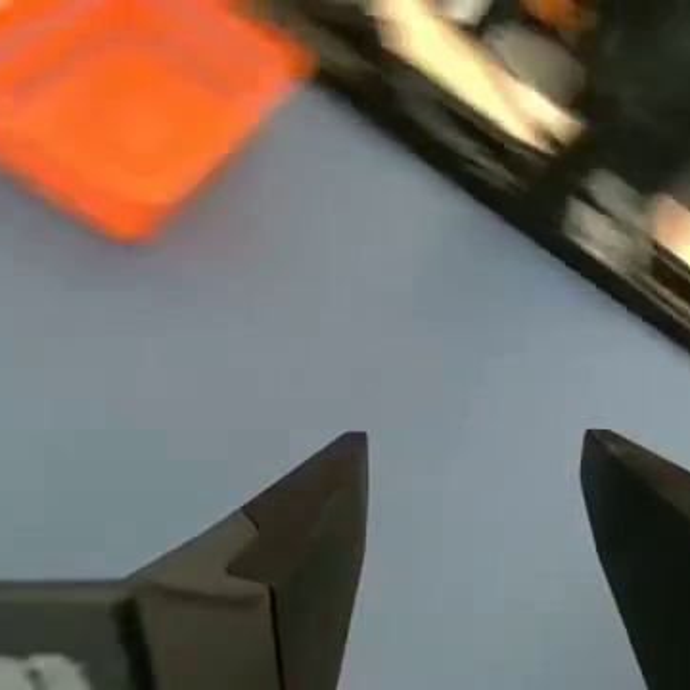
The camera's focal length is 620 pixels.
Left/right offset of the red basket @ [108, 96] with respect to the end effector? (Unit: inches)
Left by 8 in.
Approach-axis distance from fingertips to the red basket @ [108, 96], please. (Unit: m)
Roughly 0.30 m.
